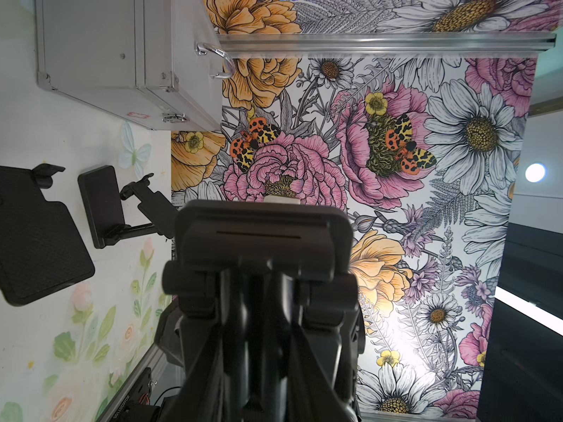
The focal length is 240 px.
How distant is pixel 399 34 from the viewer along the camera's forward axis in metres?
0.623

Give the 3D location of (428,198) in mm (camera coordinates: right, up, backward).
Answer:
(418, 35, -726)

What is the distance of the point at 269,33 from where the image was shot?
0.600 meters

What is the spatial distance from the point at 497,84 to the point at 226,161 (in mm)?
757

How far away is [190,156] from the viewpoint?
2.214ft

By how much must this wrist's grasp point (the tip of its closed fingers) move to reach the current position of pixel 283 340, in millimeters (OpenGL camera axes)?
(10, 7, 14)

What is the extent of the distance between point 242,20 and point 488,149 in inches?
28.75

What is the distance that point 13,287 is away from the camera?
0.434 ft

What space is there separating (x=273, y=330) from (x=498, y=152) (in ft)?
2.922

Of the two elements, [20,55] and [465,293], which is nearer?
[20,55]

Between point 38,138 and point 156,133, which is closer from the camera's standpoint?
point 38,138

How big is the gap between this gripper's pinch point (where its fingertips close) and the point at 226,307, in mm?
25

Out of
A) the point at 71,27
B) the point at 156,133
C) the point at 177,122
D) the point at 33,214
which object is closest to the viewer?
the point at 33,214

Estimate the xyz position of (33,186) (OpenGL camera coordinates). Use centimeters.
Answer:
(-20.2, 1.9, -17.2)

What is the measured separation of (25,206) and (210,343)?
0.194 meters

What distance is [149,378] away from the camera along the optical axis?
0.511 m

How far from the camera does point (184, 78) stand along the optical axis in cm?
28.6

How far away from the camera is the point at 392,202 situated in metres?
0.724

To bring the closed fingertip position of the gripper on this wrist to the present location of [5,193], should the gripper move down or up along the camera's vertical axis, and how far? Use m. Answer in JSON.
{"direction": "up", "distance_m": 0.059}

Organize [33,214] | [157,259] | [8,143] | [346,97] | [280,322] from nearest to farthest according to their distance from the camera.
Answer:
[280,322] < [33,214] < [8,143] < [157,259] < [346,97]

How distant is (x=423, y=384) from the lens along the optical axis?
2.698ft

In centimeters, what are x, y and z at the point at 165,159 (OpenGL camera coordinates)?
(-29.6, 12.4, -57.4)

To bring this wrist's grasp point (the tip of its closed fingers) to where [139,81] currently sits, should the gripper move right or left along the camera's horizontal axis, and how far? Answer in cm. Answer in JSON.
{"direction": "left", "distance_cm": 15.0}

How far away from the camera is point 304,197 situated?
2.329 ft

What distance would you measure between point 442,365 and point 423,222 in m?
0.441

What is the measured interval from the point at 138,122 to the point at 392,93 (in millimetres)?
644

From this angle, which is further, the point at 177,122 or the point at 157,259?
the point at 157,259
